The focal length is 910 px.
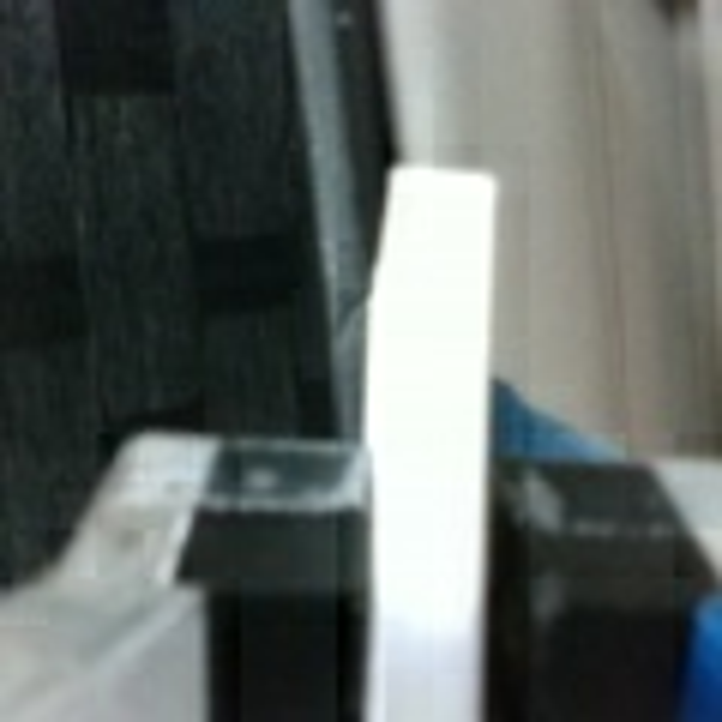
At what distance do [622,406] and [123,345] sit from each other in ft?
0.560

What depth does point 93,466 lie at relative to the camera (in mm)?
317

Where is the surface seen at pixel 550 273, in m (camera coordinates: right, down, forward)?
(0.040, -0.029, 0.226)

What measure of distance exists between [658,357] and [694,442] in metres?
0.023

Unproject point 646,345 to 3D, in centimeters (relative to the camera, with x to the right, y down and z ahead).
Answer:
(6.5, -1.1, 23.2)

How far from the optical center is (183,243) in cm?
31.1

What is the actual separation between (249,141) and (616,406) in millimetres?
160

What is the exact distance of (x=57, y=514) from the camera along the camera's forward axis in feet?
1.036

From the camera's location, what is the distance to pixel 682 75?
0.236 m

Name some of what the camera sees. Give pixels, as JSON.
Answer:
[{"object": "upright white slab", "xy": [436, 394]}, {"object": "flat white block", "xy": [430, 454]}]

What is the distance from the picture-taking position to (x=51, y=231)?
0.290 meters

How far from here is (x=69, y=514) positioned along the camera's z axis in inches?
12.51

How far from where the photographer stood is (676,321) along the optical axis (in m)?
0.234

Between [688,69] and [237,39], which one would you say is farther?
[237,39]

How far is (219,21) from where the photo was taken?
0.298 metres

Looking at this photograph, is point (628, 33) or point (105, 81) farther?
point (105, 81)

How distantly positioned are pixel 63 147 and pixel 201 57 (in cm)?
5.3
